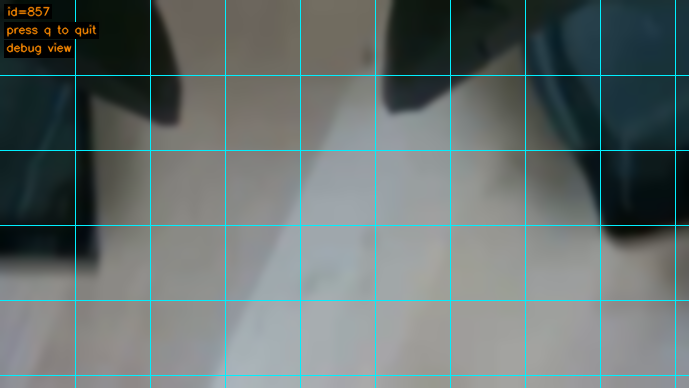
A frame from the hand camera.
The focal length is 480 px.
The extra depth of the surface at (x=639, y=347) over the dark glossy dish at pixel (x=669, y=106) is 3.8 cm.
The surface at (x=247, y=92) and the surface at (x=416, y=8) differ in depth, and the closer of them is the surface at (x=416, y=8).
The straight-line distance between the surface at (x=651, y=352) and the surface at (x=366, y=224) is 9.5 cm.
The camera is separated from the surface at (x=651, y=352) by 14.3 cm.
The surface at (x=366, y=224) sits 12.9 cm from the camera.
